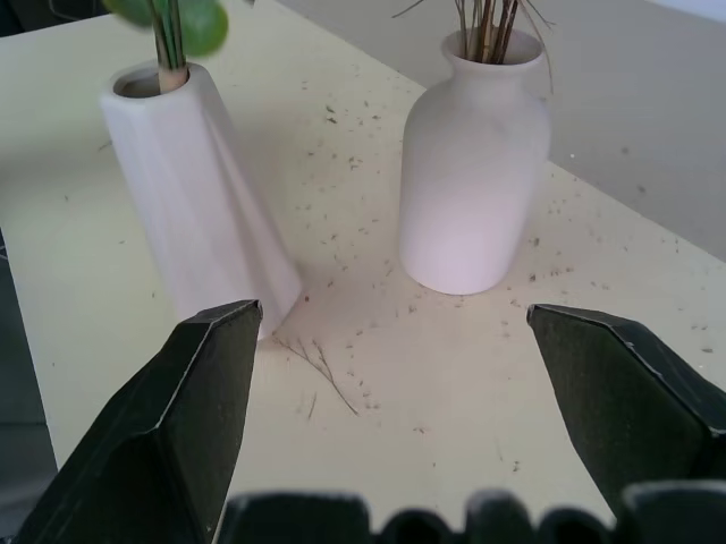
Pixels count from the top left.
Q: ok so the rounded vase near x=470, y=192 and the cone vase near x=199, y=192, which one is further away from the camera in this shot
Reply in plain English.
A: Given the rounded vase near x=470, y=192 and the cone vase near x=199, y=192, the farther one from the lens is the rounded vase.
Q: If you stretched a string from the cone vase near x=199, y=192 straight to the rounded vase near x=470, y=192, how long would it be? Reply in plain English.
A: Straight-line distance, the cone vase near x=199, y=192 to the rounded vase near x=470, y=192: 13.3 centimeters.
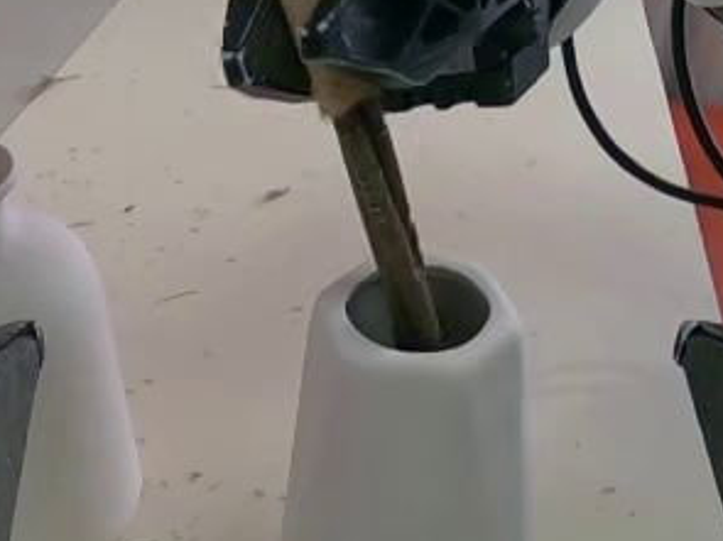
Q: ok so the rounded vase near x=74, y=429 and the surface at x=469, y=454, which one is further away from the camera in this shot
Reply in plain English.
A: Given the rounded vase near x=74, y=429 and the surface at x=469, y=454, the farther one from the lens is the rounded vase near x=74, y=429.
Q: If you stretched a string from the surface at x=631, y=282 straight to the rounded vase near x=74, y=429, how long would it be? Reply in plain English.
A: Straight-line distance, the surface at x=631, y=282 to the rounded vase near x=74, y=429: 26.4 centimeters.
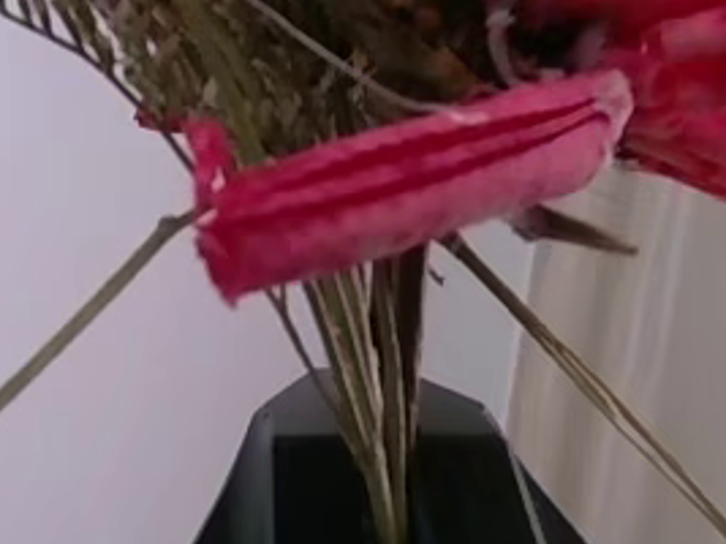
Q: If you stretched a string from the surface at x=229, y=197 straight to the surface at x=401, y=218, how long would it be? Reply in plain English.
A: Straight-line distance, the surface at x=229, y=197 to the surface at x=401, y=218: 1.1 centimeters.
